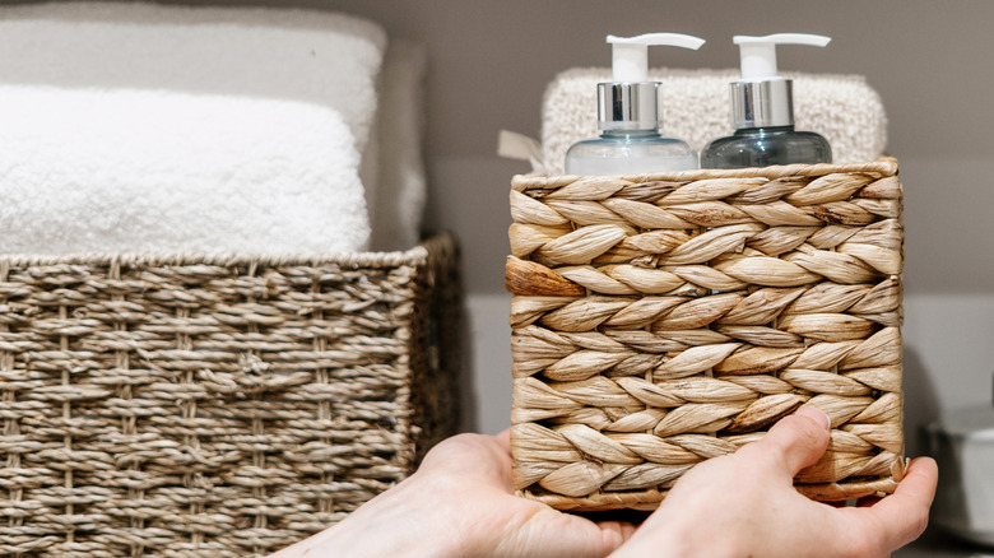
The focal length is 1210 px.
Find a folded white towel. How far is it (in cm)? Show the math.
Position in the image: (713, 111)
Edges: (542, 108), (886, 116)
Apparent size = √((886 - 542)² + (116 - 108)²) = 344 px
Physical size ≈ 19.2 cm
Depth = focal length × physical size / apparent size = 1210 × 19.2 / 344 = 67.5 cm
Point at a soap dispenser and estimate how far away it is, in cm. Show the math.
Position in the image: (632, 116)
Edges: (618, 173), (651, 33)
Apparent size = √((651 - 618)² + (173 - 33)²) = 144 px
Physical size ≈ 6.6 cm
Depth = focal length × physical size / apparent size = 1210 × 6.6 / 144 = 55.5 cm
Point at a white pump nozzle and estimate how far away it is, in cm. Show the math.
Position in the image: (639, 52)
Edges: (612, 64), (701, 38)
Apparent size = √((701 - 612)² + (64 - 38)²) = 93 px
Physical size ≈ 4.3 cm
Depth = focal length × physical size / apparent size = 1210 × 4.3 / 93 = 55.9 cm
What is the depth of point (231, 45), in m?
0.670
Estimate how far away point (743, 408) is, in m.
0.536
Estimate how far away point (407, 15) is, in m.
0.761
